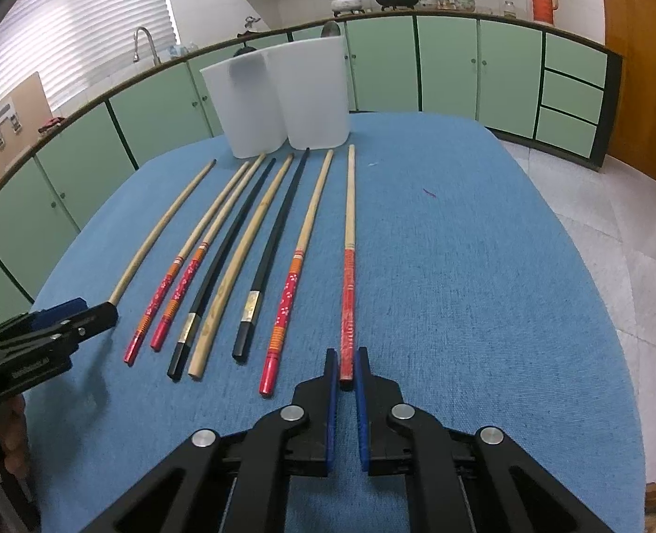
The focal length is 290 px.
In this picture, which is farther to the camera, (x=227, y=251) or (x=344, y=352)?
(x=227, y=251)

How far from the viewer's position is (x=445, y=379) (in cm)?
10.9

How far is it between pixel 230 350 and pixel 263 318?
0.082 ft

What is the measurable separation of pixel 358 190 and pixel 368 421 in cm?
18.3

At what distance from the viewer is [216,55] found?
125.3cm

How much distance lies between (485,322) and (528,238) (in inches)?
3.11

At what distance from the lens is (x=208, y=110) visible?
138.6cm

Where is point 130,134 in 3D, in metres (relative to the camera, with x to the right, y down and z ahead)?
(-1.000, -0.674, 1.077)

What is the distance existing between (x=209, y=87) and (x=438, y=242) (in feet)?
0.918

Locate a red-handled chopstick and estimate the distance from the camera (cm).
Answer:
(348, 264), 16.2 cm

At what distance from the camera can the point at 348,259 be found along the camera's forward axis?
16.5 cm

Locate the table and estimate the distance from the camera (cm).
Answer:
(462, 268), 15.0 cm

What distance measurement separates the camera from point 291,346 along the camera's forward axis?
13.6 centimetres

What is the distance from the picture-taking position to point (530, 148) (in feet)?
4.238

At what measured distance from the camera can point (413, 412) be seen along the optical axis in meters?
0.071

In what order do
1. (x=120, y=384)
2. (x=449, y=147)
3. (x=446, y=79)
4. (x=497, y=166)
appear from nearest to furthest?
1. (x=120, y=384)
2. (x=497, y=166)
3. (x=449, y=147)
4. (x=446, y=79)

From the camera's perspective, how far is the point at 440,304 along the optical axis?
13.6 cm

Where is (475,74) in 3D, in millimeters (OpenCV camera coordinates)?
(808, -1113, 1204)

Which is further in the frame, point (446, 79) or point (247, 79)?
point (446, 79)
